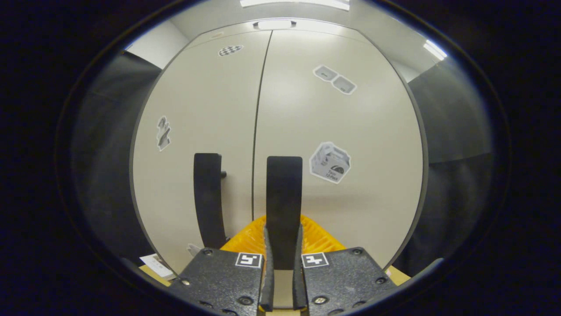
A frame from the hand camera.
Question: Which is closest to the camera between the spot at pixel 215,180 and the spot at pixel 361,205?
Answer: the spot at pixel 215,180

Question: How far back from the spot at pixel 300,183 is the spot at pixel 388,95 along the optical axis?
Answer: 3.9 centimetres

Question: Is the spot at pixel 280,216 nearer the camera than the spot at pixel 254,113, or is it the reverse?
Answer: the spot at pixel 280,216

Question: How far is the spot at pixel 342,199 from me, looking through this camera?
Answer: 14.6 centimetres

Question: What's the as-the-crow-flies distance from the spot at pixel 254,113 to the spot at pixel 342,199?
Answer: 15.5 centimetres

Question: Can you measure the spot at pixel 280,216 to the spot at pixel 388,95?
Answer: 24.1 centimetres

